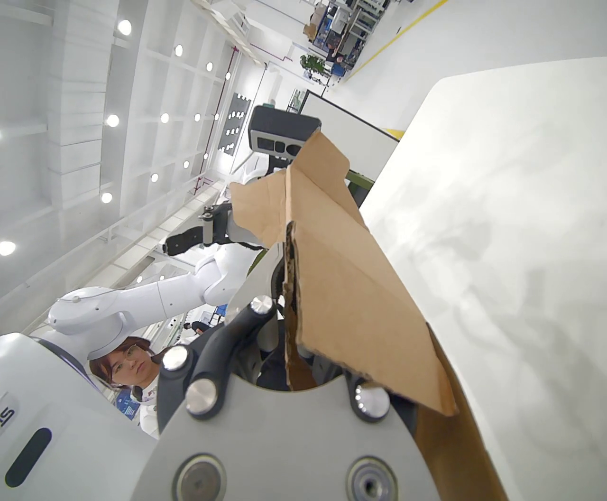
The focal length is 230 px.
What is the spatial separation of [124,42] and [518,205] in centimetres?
553.1

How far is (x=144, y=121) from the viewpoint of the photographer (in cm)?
428.2

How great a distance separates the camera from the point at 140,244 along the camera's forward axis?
16.958 feet

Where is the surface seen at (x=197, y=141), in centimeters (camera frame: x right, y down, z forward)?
(-276.1, -249.5, 588.4)

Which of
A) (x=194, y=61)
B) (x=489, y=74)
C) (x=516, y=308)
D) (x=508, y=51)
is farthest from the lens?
(x=194, y=61)

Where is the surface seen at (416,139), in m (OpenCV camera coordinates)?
(0.224, -0.188, 0.436)

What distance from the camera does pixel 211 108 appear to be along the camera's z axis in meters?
5.852

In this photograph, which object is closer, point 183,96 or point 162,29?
point 162,29

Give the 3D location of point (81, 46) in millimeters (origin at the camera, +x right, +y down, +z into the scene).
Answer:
(-3263, -2780, 2923)

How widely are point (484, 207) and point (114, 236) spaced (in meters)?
6.026

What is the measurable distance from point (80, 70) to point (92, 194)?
79.40 inches

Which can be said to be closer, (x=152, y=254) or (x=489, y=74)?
(x=489, y=74)

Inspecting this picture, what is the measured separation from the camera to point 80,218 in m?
3.871

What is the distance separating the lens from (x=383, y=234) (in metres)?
0.431

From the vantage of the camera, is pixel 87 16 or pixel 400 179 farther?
pixel 87 16

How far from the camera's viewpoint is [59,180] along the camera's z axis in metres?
3.400

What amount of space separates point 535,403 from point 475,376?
0.051m

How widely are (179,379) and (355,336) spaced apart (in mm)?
52

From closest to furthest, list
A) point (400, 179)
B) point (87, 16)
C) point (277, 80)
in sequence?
point (400, 179), point (87, 16), point (277, 80)

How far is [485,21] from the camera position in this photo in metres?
1.256

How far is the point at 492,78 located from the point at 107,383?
1.328 m

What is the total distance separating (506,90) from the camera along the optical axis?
26.6cm

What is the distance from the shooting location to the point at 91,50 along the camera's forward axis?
3075 millimetres
